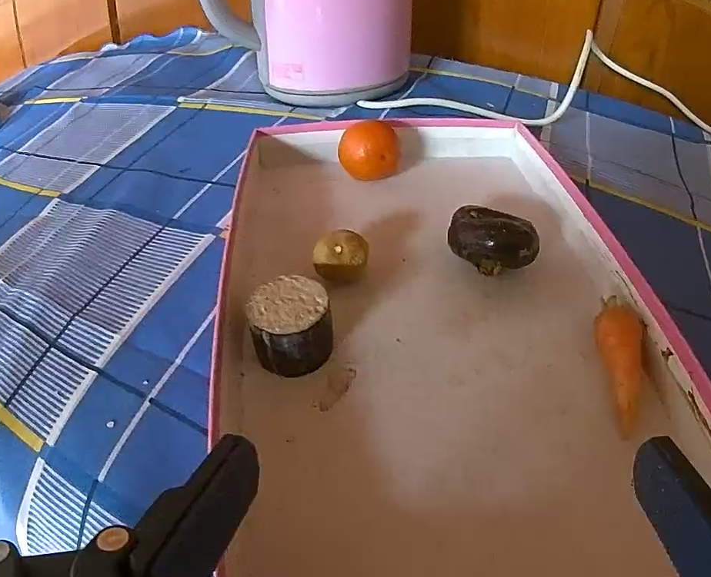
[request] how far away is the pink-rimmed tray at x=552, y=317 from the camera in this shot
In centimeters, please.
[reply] I'd say 21.4 cm.
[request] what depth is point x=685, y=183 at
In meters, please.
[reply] It's about 0.331 m away.
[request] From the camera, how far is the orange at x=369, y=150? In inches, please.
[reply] That's 11.0 in.
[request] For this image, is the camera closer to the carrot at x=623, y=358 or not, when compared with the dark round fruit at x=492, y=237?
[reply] Yes
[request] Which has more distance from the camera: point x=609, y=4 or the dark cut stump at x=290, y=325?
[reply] The more distant is point x=609, y=4.
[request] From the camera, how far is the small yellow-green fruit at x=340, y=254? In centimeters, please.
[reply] 21.9 cm from the camera.
